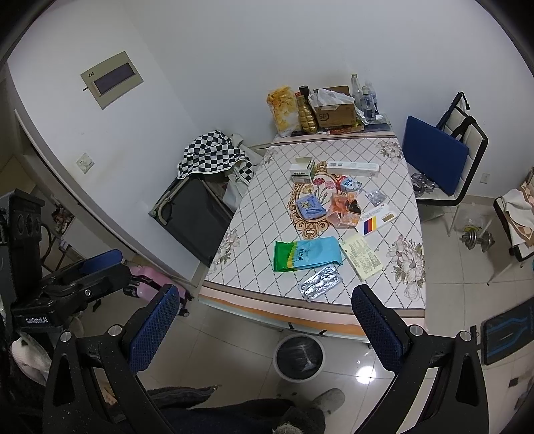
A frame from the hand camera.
How far away does the orange plastic wrapper seen at (344, 210) sit from the point where this was shot (cm)?
Answer: The distance from the camera to the orange plastic wrapper seen at (344, 210) comes out to 62.9 centimetres.
Before I go further, how long is the silver blister pack seen at (321, 282) (cm)?
Answer: Judging from the image, the silver blister pack seen at (321, 282) is about 11.7 centimetres long.
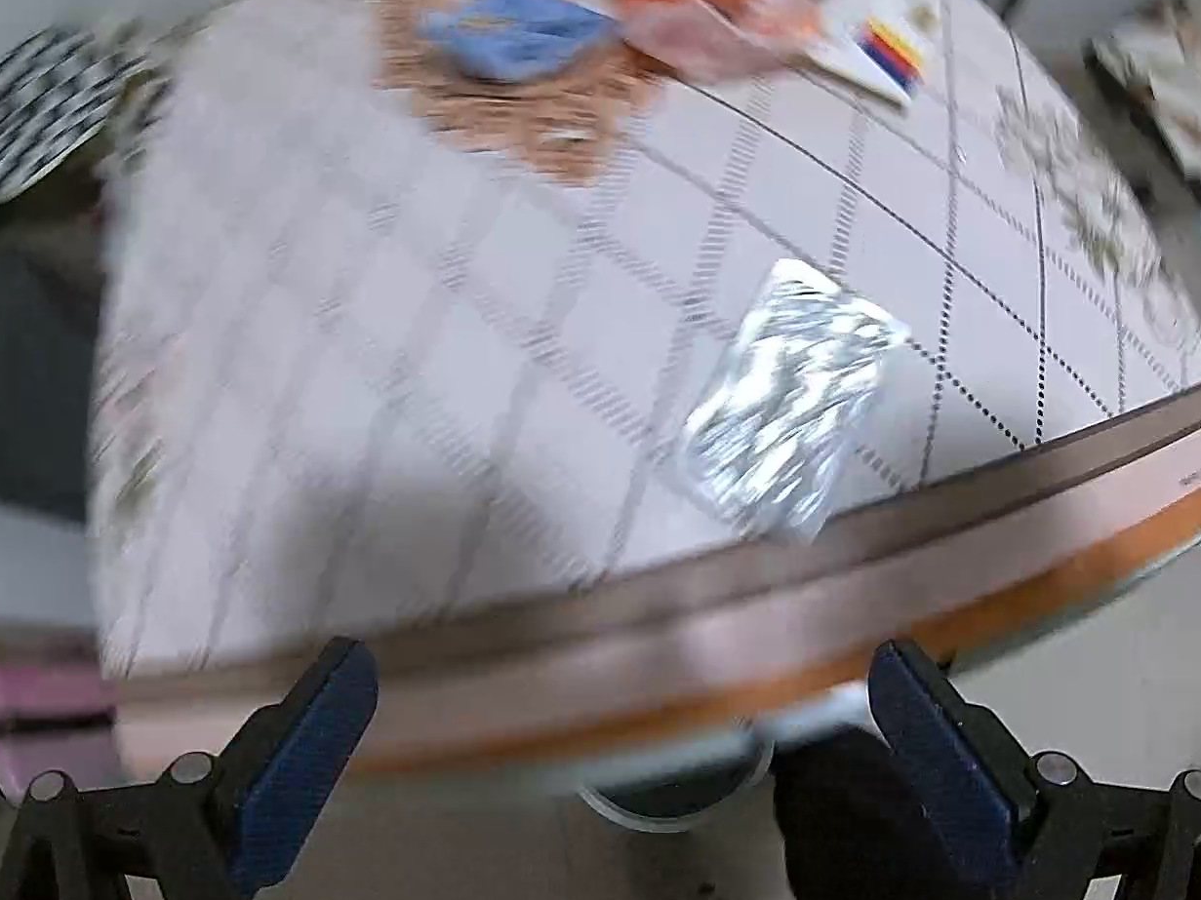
How far away does the crinkled silver foil wrapper seen at (794, 403) sit from the point where this was shot (cm)?
Answer: The distance from the camera to the crinkled silver foil wrapper seen at (794, 403) comes out to 24.4 centimetres.
